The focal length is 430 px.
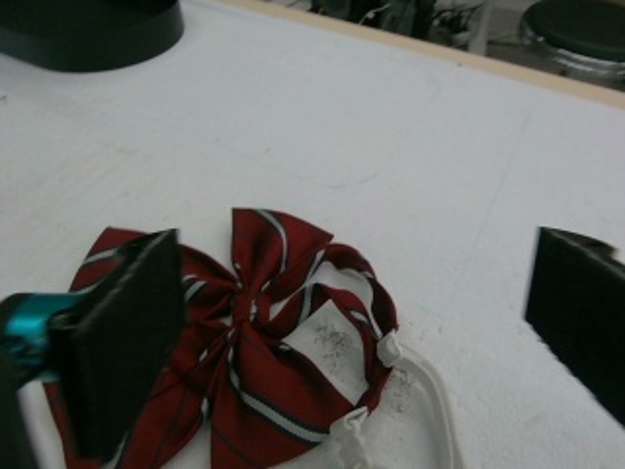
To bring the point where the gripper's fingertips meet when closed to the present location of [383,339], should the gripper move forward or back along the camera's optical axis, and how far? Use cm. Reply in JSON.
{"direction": "forward", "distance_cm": 6.6}

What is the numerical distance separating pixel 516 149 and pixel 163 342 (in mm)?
282

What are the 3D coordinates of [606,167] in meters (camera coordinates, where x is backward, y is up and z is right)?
(-0.283, 0.045, 0.197)

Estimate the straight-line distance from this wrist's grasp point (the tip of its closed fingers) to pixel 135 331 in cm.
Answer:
5.5

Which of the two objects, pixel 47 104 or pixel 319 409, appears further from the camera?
pixel 47 104

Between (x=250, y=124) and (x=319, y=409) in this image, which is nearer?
(x=319, y=409)

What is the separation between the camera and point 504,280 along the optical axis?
0.221m

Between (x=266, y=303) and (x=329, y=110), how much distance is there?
0.184m

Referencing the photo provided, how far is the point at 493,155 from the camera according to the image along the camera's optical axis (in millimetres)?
290

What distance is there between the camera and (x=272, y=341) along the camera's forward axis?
18.6cm

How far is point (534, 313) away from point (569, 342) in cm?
1.2

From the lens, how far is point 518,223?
248 millimetres

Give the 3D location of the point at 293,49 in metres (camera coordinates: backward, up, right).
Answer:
(-0.393, 0.172, -0.017)

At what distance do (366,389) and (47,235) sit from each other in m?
0.194

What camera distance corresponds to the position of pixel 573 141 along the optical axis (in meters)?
0.301

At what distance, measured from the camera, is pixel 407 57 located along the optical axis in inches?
15.02

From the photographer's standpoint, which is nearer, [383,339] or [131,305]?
[131,305]

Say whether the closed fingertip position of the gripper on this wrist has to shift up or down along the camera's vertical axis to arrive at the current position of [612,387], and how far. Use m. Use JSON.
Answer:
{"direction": "down", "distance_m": 0.021}

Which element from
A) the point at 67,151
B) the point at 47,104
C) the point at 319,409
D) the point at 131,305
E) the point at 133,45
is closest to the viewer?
the point at 131,305

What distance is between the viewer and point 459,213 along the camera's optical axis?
0.253 metres

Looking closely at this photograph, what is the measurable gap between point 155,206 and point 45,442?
13.4cm

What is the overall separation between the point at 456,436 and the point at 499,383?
0.109 ft

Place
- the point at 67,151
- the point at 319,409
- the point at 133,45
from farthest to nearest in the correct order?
the point at 133,45, the point at 67,151, the point at 319,409

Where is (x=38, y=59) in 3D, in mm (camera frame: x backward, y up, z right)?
(-359, 150, -235)

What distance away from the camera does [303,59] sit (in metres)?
0.380

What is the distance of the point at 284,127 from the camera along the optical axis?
310 millimetres

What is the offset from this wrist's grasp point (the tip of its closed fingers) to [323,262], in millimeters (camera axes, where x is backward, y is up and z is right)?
(-114, -9, -2)
